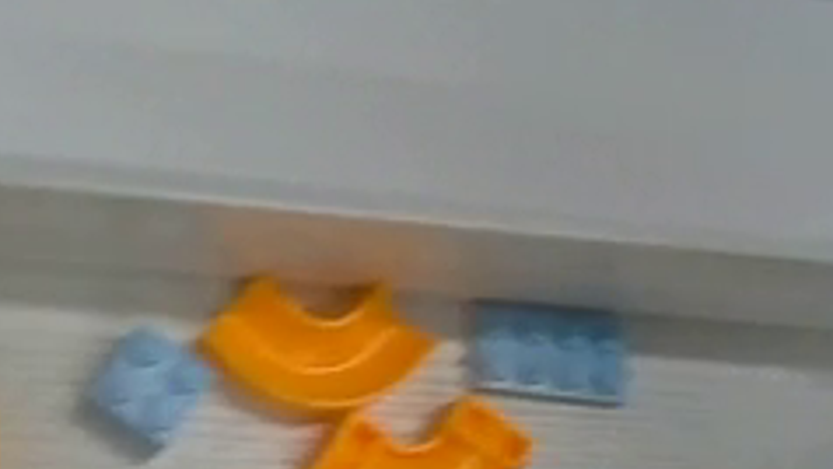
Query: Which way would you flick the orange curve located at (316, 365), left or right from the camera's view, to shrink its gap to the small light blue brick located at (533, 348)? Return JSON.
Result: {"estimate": "right"}
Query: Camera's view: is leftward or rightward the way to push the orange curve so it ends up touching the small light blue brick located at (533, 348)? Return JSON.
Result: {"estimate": "rightward"}
